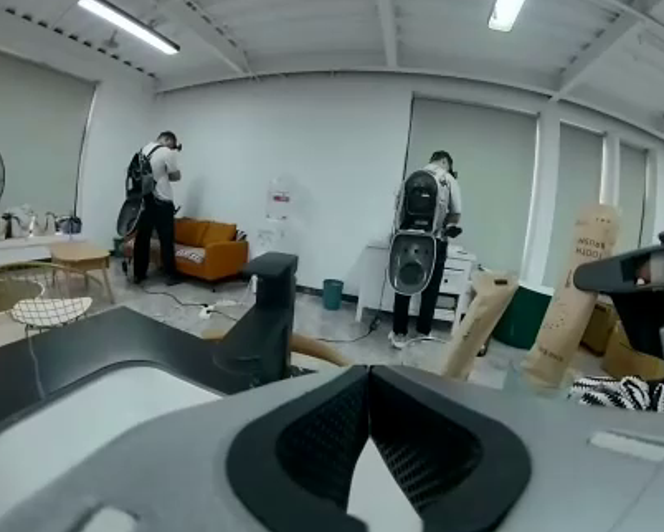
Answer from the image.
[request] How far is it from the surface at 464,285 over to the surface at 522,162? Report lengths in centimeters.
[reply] 172.4 centimeters
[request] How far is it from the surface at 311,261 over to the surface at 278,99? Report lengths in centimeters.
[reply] 215.4 centimeters
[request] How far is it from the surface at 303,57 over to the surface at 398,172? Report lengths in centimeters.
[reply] 188.6 centimeters
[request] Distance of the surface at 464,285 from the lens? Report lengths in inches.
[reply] 83.1 inches
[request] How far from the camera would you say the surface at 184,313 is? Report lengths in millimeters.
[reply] 2098 millimeters
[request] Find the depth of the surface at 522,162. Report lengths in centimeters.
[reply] 227.5 centimeters
